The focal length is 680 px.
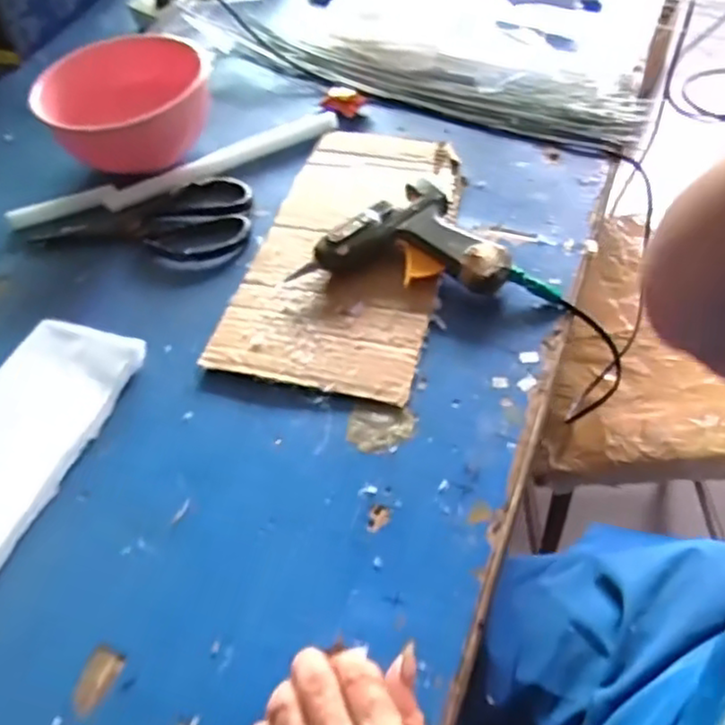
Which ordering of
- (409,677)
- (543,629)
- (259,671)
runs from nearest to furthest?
(409,677), (259,671), (543,629)

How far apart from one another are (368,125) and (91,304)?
0.298m

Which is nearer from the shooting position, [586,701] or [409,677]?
[409,677]

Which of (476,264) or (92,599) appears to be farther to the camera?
(476,264)

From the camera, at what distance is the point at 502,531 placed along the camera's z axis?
15.11 inches

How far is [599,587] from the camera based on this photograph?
40.2cm

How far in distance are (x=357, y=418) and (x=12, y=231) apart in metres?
0.360

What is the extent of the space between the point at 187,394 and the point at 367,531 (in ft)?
0.526

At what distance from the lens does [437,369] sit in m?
0.452

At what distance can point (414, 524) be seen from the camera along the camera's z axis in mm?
387

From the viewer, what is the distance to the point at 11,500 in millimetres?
414

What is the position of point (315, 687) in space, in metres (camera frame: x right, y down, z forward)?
(-0.020, 0.140, 0.295)

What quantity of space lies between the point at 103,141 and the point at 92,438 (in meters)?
0.266

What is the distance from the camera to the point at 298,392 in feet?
1.473

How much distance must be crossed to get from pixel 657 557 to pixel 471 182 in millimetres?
323

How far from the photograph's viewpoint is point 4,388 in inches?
18.21

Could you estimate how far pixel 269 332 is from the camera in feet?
1.575

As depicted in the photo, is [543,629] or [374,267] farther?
[374,267]

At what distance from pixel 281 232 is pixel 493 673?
1.149 feet

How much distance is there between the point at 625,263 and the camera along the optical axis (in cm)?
77.0

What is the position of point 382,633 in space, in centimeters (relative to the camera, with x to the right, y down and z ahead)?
(1.0, 14.0, 35.4)

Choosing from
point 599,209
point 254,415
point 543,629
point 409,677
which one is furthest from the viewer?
point 599,209

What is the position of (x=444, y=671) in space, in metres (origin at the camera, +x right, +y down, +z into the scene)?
(0.041, 0.154, 0.339)
